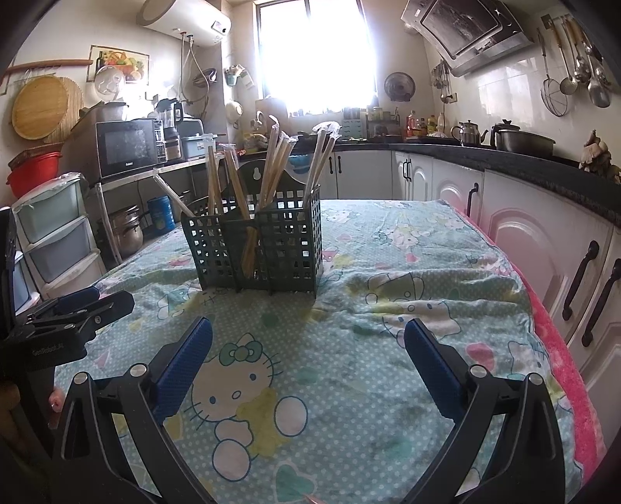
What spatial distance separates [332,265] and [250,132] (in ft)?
6.811

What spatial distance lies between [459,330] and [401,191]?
134.8 centimetres

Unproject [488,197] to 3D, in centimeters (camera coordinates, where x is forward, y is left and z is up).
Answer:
(43.1, -42.3, 13.5)

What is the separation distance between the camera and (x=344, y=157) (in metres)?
1.574

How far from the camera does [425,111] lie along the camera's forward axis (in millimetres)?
1691

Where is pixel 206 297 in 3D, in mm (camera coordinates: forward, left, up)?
(298, 137, -57)

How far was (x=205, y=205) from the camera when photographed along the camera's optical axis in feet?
1.071

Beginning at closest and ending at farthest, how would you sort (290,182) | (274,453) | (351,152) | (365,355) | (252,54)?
(274,453)
(365,355)
(290,182)
(351,152)
(252,54)

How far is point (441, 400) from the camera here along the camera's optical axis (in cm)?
6.5

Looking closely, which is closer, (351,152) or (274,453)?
(274,453)

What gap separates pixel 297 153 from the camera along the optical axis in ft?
5.119

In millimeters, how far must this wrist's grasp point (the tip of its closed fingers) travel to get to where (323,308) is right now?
134

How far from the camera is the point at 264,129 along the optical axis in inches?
74.81

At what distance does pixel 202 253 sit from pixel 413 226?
1.298 feet

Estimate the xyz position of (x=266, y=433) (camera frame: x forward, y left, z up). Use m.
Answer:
(0.133, 0.029, -0.127)

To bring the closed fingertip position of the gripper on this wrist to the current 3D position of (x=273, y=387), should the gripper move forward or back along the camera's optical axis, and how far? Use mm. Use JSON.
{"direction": "forward", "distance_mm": 42}

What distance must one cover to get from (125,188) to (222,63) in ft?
4.710

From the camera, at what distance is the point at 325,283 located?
0.985ft

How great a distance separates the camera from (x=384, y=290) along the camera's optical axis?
27.4cm

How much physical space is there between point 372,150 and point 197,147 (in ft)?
4.002

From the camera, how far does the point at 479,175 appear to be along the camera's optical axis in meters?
0.458

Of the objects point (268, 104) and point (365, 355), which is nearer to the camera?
point (365, 355)

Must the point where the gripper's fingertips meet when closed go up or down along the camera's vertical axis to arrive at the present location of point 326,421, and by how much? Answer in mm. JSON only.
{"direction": "down", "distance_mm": 81}

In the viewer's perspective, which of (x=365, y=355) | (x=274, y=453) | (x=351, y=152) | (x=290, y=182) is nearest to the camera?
(x=274, y=453)

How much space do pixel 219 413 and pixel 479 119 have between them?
1.742 m

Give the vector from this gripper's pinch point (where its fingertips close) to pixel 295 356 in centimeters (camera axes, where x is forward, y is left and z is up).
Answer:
(7.3, 1.3, -5.5)
